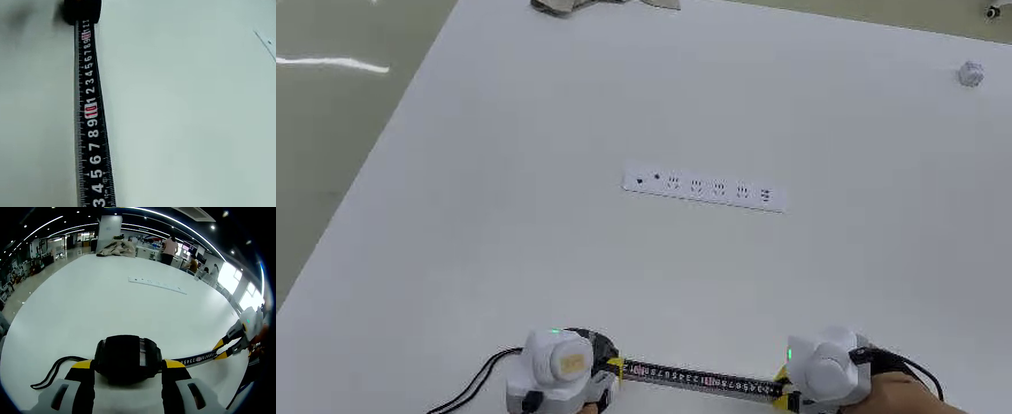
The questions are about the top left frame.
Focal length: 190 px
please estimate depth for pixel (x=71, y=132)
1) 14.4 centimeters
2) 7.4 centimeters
1) 14.4 centimeters
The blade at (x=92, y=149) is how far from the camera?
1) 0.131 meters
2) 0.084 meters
1) 0.131 meters
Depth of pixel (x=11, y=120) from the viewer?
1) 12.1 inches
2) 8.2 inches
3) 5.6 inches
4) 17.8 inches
3) 5.6 inches
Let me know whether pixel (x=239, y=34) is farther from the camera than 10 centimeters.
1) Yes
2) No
1) Yes
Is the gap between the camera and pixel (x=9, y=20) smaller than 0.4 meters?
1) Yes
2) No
1) Yes
